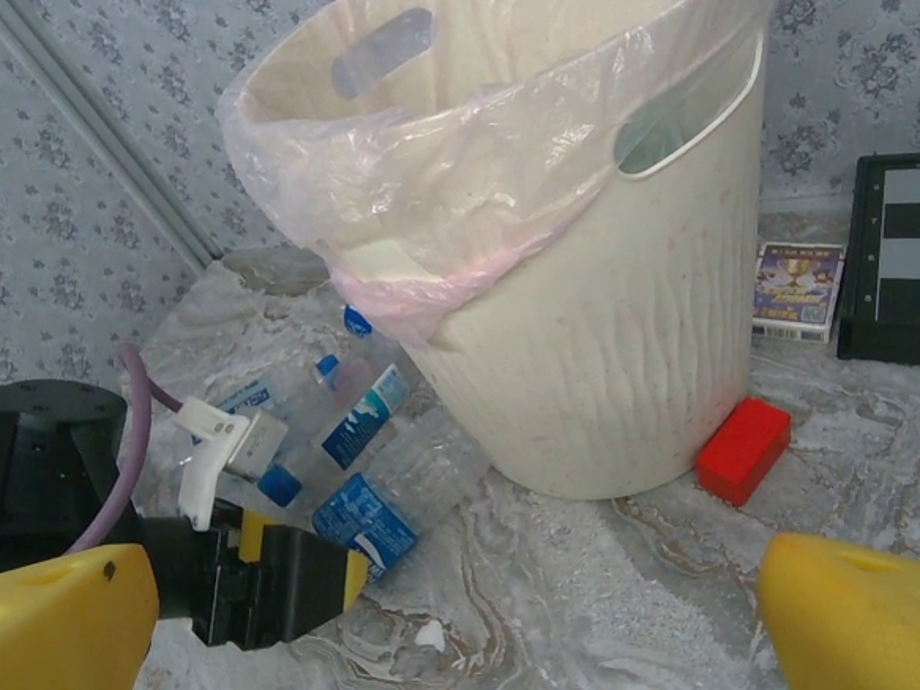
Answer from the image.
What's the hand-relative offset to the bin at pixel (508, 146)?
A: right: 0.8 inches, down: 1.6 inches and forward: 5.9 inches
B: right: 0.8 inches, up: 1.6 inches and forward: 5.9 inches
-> B
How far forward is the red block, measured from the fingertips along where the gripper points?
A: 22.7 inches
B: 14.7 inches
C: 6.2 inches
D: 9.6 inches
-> D
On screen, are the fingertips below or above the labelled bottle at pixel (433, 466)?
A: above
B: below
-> B
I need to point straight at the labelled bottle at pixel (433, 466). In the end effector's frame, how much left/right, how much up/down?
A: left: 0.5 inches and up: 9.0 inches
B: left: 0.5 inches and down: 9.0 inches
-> B
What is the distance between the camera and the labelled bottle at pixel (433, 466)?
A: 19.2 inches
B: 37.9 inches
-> A
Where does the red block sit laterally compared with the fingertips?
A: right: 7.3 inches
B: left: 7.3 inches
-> A
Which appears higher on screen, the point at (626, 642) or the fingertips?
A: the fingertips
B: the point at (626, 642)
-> A
